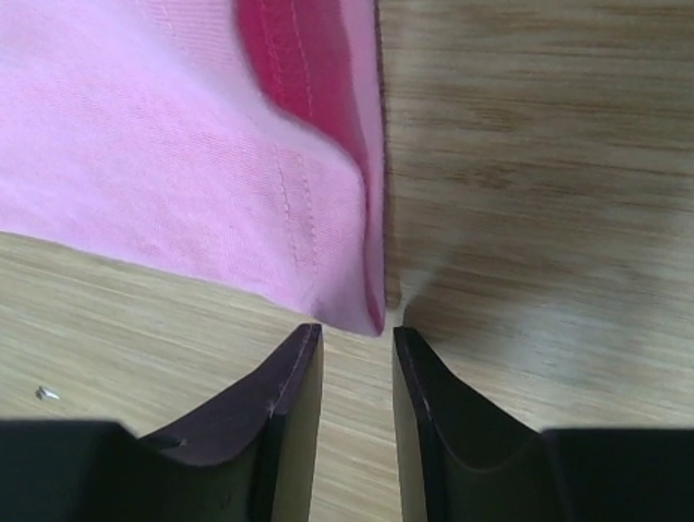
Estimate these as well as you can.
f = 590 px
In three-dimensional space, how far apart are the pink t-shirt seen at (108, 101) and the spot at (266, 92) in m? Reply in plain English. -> Around 0.058 m, point to point.
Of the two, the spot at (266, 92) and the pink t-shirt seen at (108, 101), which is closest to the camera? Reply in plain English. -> Looks like the spot at (266, 92).
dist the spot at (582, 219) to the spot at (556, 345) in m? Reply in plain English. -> Somewhere around 0.035 m.
